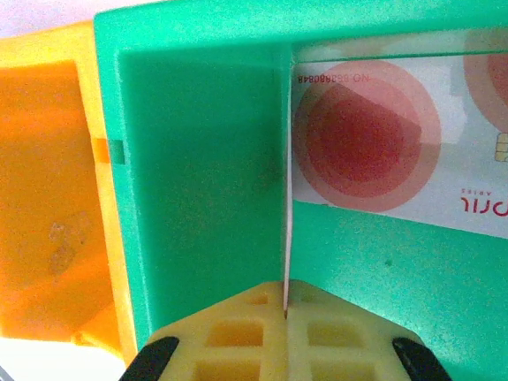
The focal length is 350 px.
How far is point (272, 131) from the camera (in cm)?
13.9
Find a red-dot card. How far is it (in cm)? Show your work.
Pixel: (443, 140)
Endpoints: (428, 57), (428, 223)
Size in the image = 223 − 57 = 166 px
Real size ≈ 5.5 cm
Distance from the camera = focal length × real size / size in the image = 350 × 5.5 / 166 = 11.6 cm
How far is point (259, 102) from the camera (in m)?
0.13
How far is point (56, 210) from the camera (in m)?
0.19
